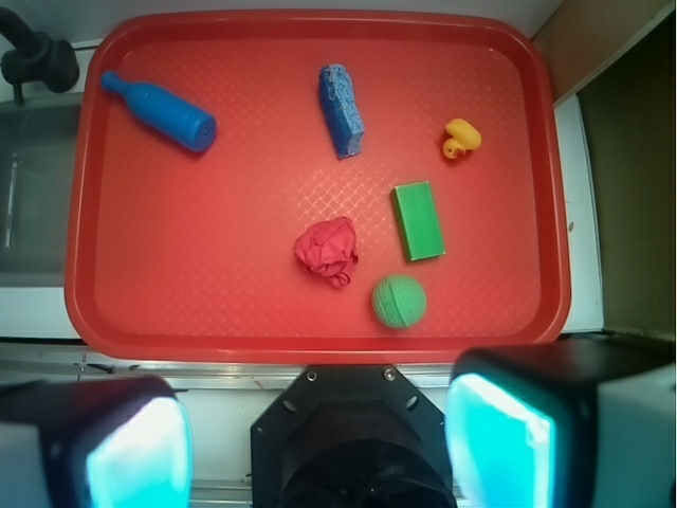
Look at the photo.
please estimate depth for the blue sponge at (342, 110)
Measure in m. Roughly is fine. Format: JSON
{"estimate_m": 0.27}
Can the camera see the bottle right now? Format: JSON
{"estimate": true}
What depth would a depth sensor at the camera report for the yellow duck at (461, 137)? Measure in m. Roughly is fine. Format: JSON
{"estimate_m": 0.27}
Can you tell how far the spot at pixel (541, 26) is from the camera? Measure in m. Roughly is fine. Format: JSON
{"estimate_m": 0.29}
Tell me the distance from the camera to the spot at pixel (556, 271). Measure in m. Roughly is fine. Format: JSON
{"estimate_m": 0.28}
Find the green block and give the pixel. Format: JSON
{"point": [418, 220]}
